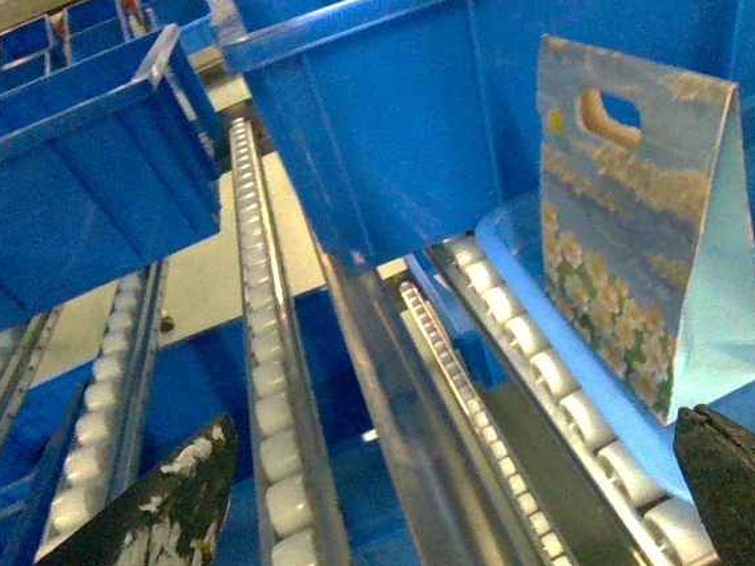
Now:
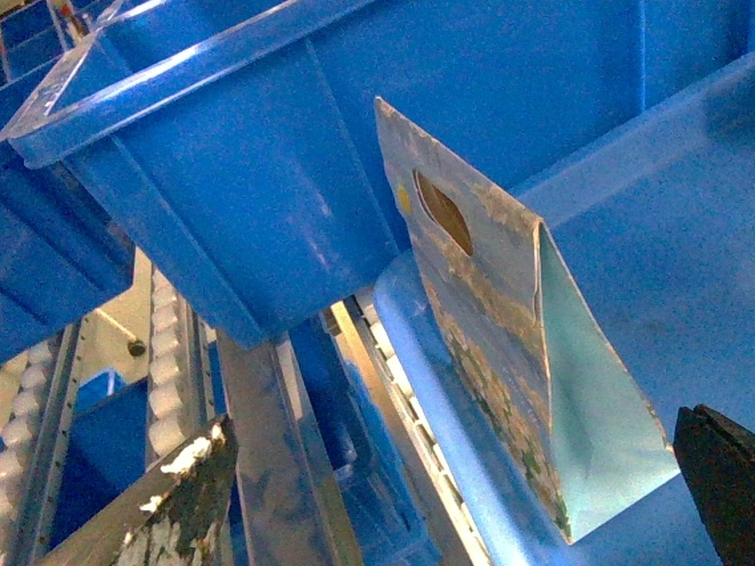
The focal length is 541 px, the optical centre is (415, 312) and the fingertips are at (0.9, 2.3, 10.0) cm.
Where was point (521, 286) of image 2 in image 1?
[697, 151]
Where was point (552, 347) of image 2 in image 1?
[711, 205]
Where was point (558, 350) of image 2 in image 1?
[713, 210]
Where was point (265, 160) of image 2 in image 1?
[411, 98]
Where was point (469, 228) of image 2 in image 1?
[643, 118]
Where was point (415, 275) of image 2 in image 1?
[515, 222]
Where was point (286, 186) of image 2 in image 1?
[423, 124]
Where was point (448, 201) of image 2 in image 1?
[619, 105]
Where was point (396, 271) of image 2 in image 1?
[498, 217]
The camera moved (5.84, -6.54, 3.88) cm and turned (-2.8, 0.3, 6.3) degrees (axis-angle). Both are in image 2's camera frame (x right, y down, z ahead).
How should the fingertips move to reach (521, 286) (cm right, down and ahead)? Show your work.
Same point in image 1: (697, 151)
Lens distortion: small
With the camera's turn undone = (697, 151) rotated by (2.8, -0.3, -6.3) degrees = (677, 92)
Shift in y = 92 − 286 = -194 px
Pixels from centre = 92 − 312 = -220 px
Depth = (focal length × move down − pixels from centre × move ahead) / shift = (541 × (-6.54) − (-220) × 3.88) / (-194) = (-3538.14 − (-853.6)) / (-194) = -2684.54 / (-194) = 13.8 cm
Right of the camera = (x − centre x) × depth / focal length = (521 − 415) × 13.8 / 541 = 2.7 cm
Down from the camera = (y − centre y) × depth / focal length = (286 − 312) × 13.8 / 541 = -0.7 cm
From the fingertips = (right, down, depth) − fingertips = (2.7, -0.7, 13.8) − (0.9, 2.3, 10.0) = (1.8, -3.0, 3.8) cm
If I closed now, would that point be between the fingertips? no
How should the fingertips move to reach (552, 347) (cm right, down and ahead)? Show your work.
Same point in image 1: (711, 205)
Lens distortion: small
With the camera's turn undone = (711, 205) rotated by (2.8, -0.3, -6.3) degrees = (696, 145)
Shift in y = 145 − 347 = -202 px
Pixels from centre = 145 − 312 = -167 px
Depth = (focal length × move down − pixels from centre × move ahead) / shift = (541 × (-6.54) − (-167) × 3.88) / (-202) = (-3538.14 − (-647.96)) / (-202) = -2890.18 / (-202) = 14.3 cm
Right of the camera = (x − centre x) × depth / focal length = (552 − 415) × 14.3 / 541 = 3.6 cm
Down from the camera = (y − centre y) × depth / focal length = (347 − 312) × 14.3 / 541 = 0.9 cm
From the fingertips = (right, down, depth) − fingertips = (3.6, 0.9, 14.3) − (0.9, 2.3, 10.0) = (2.7, -1.4, 4.3) cm
If I closed now, would that point be between the fingertips? no
